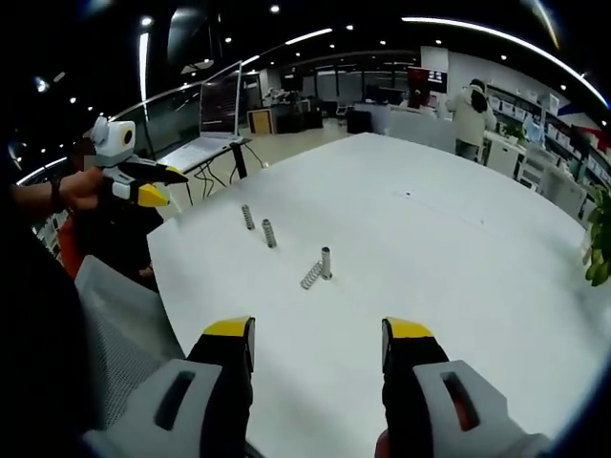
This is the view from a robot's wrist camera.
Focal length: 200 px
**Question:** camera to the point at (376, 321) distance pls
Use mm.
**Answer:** 243 mm

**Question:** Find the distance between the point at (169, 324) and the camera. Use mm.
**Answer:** 264 mm

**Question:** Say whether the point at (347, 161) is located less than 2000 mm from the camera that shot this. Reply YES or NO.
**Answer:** YES

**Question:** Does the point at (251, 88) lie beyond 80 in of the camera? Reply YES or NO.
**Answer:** YES

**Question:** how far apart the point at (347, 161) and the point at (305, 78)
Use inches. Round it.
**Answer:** 220 in

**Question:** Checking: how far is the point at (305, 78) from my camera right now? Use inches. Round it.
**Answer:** 176 in

